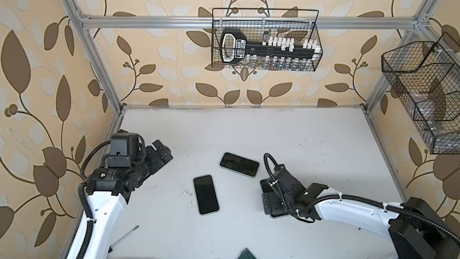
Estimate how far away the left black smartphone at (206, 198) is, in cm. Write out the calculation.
Edge pixels: (203, 185), (210, 212)
Real span ≈ 9.7 cm
Span in pixels = √((210 − 203)² + (212 − 185)²) = 28 px
Focal length ≈ 260 px
Distance = focal length × real span ÷ span in pixels = 260 × 9.7 ÷ 28 = 90.1 cm
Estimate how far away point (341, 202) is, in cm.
57.0
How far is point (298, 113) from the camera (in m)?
1.212
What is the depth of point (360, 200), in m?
0.548
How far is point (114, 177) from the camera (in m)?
0.520
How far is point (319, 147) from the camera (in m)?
1.086
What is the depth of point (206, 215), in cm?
90.7
